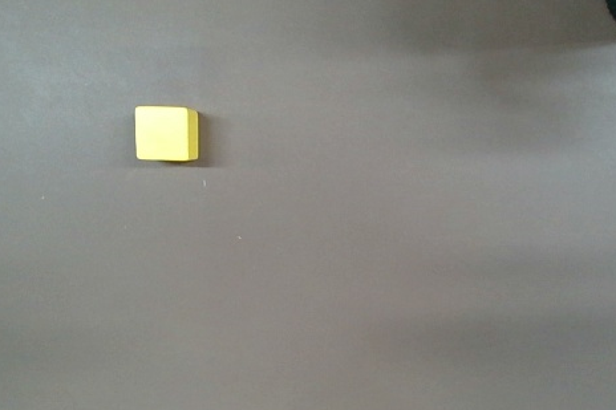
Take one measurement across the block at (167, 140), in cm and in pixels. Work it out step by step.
Physical span ≈ 4.9 cm
Edges: (167, 106), (167, 161)
Span in pixels = 161 - 106 = 55 px
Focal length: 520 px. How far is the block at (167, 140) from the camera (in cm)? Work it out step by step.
Distance = focal length * physical span / span in pixels = 520 * 4.9 / 55 = 46.3 cm
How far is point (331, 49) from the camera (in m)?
0.514
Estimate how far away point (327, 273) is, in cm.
55.8
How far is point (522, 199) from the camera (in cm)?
54.3
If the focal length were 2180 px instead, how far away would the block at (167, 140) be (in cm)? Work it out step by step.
Distance = focal length * physical span / span in pixels = 2180 * 4.9 / 55 = 194.2 cm
